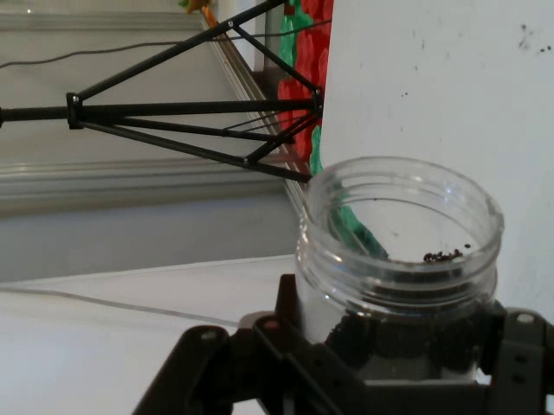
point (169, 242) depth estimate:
1.026 m.
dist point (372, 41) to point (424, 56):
0.131 m.
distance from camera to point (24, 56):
2.298 m.
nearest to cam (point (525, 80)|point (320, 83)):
Point (525, 80).
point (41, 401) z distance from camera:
0.702 m.
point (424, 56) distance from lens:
0.529 m.
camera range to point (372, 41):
0.645 m.
